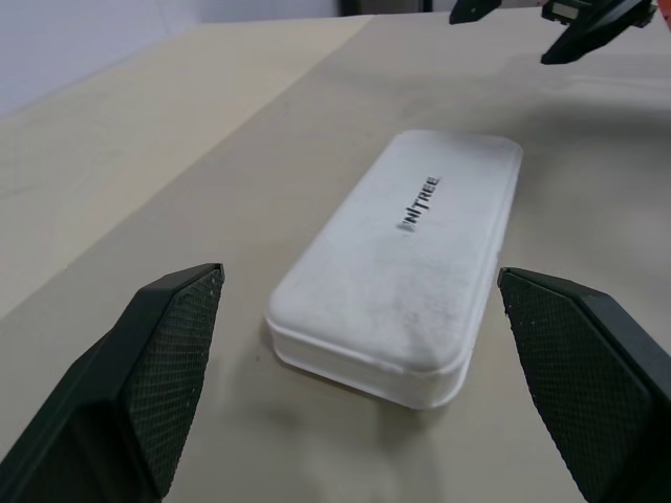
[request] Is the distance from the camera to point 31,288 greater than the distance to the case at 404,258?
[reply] yes
